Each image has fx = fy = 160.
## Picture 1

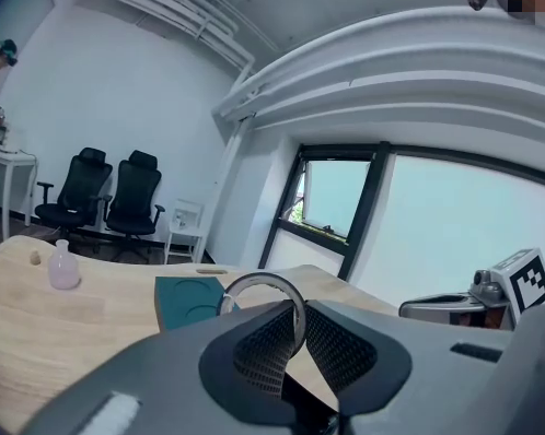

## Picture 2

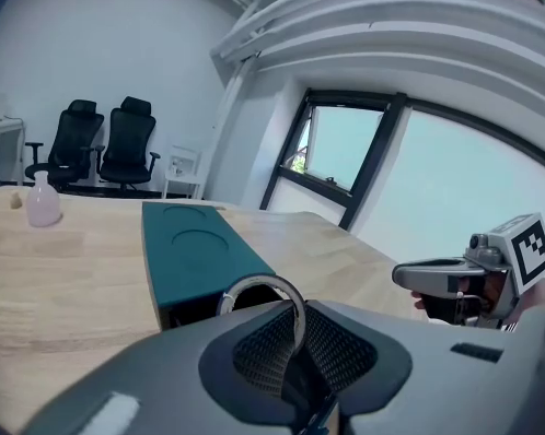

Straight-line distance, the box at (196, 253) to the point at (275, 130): 5.1 feet.
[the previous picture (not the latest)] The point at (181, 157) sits 6.8 feet from the camera.
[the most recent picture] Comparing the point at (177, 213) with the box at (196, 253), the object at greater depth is the point at (177, 213).
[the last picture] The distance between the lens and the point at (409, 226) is 2.9 feet.
